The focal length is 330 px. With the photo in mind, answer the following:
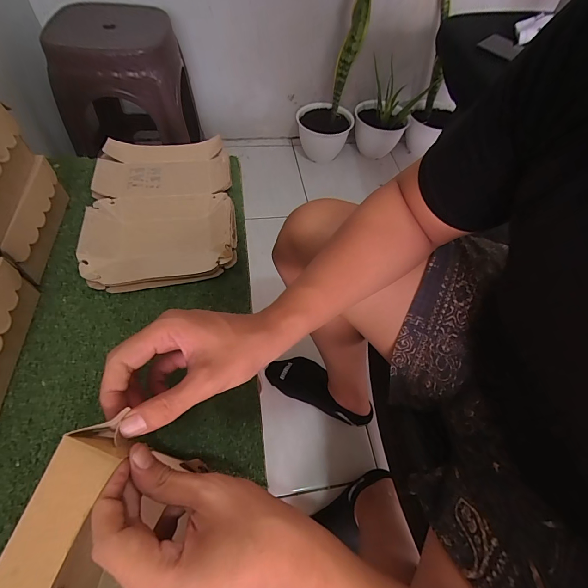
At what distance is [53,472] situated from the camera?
0.205m

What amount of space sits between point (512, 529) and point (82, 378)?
0.480 m

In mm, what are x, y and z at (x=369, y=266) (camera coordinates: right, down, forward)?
(81, -30, 354)

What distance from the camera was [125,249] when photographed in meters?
0.470

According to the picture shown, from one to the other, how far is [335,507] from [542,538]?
1.403 feet

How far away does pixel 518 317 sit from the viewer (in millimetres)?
409

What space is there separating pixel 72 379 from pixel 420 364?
17.10 inches

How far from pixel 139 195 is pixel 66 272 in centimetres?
16.4

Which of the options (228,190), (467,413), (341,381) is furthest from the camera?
(341,381)

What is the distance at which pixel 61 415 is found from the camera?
1.173 ft

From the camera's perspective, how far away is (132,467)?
0.225 meters

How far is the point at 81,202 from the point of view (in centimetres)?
53.1

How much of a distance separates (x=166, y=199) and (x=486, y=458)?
0.578 meters

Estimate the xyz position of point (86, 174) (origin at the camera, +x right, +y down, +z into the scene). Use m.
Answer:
(-0.351, -0.203, 0.554)

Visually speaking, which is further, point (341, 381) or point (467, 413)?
point (341, 381)

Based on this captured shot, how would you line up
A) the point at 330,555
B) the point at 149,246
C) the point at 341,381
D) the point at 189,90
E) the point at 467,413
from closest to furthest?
1. the point at 330,555
2. the point at 467,413
3. the point at 149,246
4. the point at 341,381
5. the point at 189,90

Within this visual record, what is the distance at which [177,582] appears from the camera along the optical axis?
0.589 feet

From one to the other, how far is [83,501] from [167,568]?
0.066 meters

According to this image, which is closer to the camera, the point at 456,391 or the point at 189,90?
the point at 456,391

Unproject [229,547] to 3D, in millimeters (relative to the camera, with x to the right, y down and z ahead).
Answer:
(-40, 155, 200)

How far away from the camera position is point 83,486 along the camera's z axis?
20.3 centimetres

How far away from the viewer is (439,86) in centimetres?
115.7

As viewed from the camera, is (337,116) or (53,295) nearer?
(53,295)
